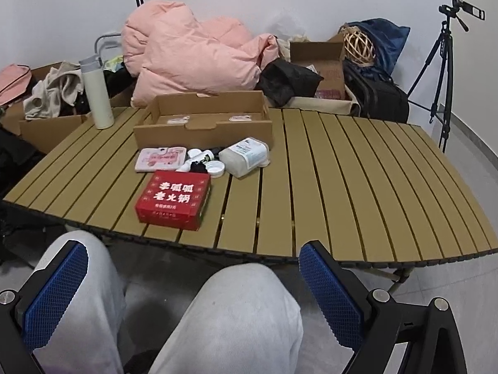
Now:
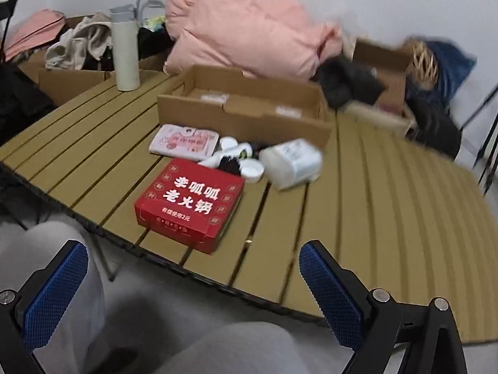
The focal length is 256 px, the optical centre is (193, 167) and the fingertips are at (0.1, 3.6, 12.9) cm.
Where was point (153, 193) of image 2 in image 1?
[146, 196]
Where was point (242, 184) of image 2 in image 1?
[209, 178]
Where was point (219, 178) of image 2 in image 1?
[191, 177]
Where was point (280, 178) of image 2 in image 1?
[237, 169]
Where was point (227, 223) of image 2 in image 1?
[203, 206]
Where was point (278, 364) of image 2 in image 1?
[263, 283]
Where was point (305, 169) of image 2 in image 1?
[255, 158]
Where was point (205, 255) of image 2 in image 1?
[193, 231]
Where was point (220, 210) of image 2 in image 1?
[196, 197]
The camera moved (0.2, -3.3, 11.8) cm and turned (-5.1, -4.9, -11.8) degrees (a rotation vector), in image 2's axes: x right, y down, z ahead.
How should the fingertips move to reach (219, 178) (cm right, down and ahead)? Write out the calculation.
In image 1: (191, 177)
Lens distortion: small
With the camera's turn undone = (191, 177) rotated by (5.1, 4.9, 11.8) degrees = (213, 156)
Shift in y = 156 - 178 = -22 px
Pixels from centre = 156 - 167 = -11 px
Depth = (focal length * move down - pixels from centre * move ahead) / shift = (256 * (-3.3) - (-11) * 11.8) / (-22) = (-844.8 - (-129.8)) / (-22) = -715 / (-22) = 32.5 cm
Right of the camera = (x - centre x) * depth / focal length = (219 - 193) * 32.5 / 256 = 3.3 cm
Down from the camera = (y - centre y) * depth / focal length = (178 - 167) * 32.5 / 256 = 1.4 cm
Offset = (right, down, depth) - fingertips = (3.3, 1.4, 32.5) - (0.1, 3.6, 12.9) = (3.2, -2.2, 19.6) cm
Would closing now pinch that exact spot? no
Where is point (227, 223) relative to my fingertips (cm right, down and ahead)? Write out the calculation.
In image 1: (203, 206)
Lens distortion: small
With the camera's turn undone = (203, 206) rotated by (5.1, 4.9, 11.8) degrees = (219, 187)
Shift in y = 187 - 223 = -36 px
Pixels from centre = 187 - 167 = 20 px
Depth = (focal length * move down - pixels from centre * move ahead) / shift = (256 * (-3.3) - 20 * 11.8) / (-36) = (-844.8 - 236) / (-36) = -1080.8 / (-36) = 30.0 cm
Right of the camera ~ 4.0 cm
Down from the camera ~ 6.8 cm
Offset = (right, down, depth) - fingertips = (4.0, 6.8, 30.0) - (0.1, 3.6, 12.9) = (3.9, 3.2, 17.1) cm
Would closing now pinch that exact spot? no
